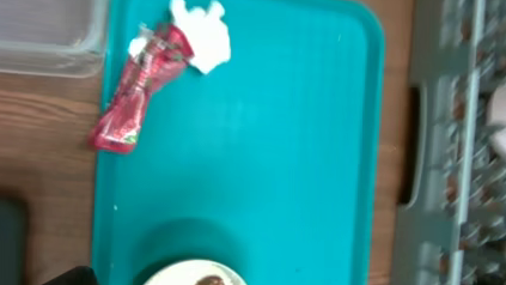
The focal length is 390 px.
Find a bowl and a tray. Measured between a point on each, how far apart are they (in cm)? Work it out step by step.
Bowl: pixel (191, 270), depth ≈ 40.2 cm
Tray: pixel (239, 190), depth ≈ 43.3 cm
Difference in the image plane ≈ 9.1 cm
Depth difference = 43.3 − 40.2 = 3.1 cm
Distance = √(difference in the image plane² + depth difference²) = √(9.1² + 3.1²) = 9.6 cm
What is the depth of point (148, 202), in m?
0.403
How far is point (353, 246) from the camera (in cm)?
47.8
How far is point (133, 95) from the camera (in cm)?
36.1
